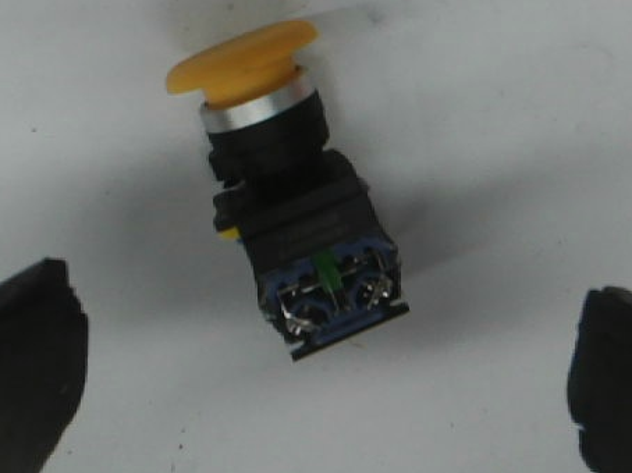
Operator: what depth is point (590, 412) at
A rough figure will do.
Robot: about 10 centimetres
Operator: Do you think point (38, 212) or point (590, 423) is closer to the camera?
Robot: point (590, 423)
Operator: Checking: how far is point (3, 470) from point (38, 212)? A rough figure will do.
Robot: about 11 centimetres
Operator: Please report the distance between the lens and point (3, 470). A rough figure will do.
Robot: about 9 centimetres
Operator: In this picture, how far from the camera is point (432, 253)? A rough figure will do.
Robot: about 20 centimetres
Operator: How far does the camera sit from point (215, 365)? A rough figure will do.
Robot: about 20 centimetres
